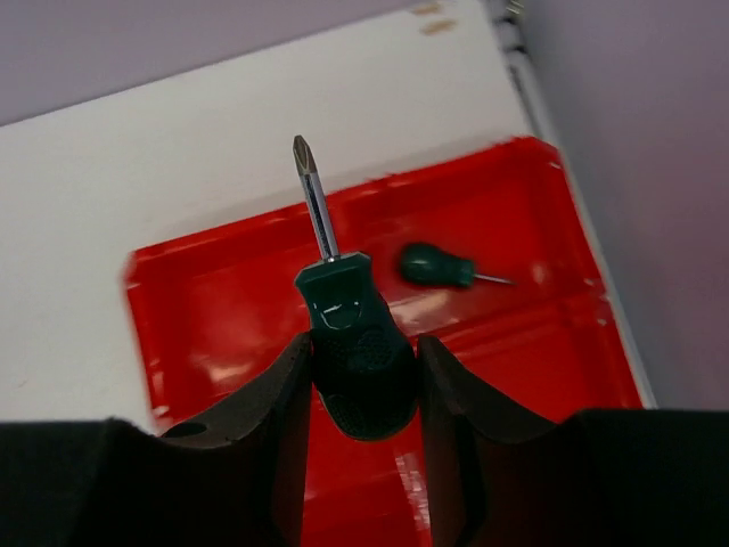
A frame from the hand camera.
Q: What depth would a depth sensor at the camera report for pixel (504, 432)? Roughly is fine. Use a full sentence.
A: The range from the camera to pixel (504, 432) is 7 cm.
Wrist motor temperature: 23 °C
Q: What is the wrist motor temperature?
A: 23 °C
Q: Range to the stubby dark green screwdriver at (357, 343)? Roughly is fine. Use a full sentence.
A: The distance between the lens and the stubby dark green screwdriver at (357, 343) is 13 cm.
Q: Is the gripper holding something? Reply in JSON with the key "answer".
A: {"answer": "yes"}
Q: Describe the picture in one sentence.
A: A dark gripper holds a green-handled screwdriver above a red tray with another small green-handled tool in it, on a white surface.
